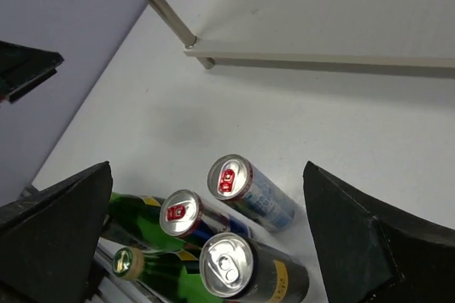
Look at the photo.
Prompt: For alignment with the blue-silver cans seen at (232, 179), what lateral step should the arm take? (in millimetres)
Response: right by 20mm

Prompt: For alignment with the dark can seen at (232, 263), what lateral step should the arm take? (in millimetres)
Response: right by 18mm

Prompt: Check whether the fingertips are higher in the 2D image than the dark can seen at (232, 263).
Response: yes

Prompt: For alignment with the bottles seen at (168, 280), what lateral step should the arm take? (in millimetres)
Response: left by 44mm

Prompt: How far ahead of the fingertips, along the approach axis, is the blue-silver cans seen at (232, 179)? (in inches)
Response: approximately 3.9in

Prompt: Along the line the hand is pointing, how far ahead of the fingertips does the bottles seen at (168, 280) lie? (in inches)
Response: approximately 0.6in

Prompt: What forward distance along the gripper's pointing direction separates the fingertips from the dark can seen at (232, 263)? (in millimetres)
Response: approximately 14mm

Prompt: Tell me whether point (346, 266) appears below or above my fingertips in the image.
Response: below

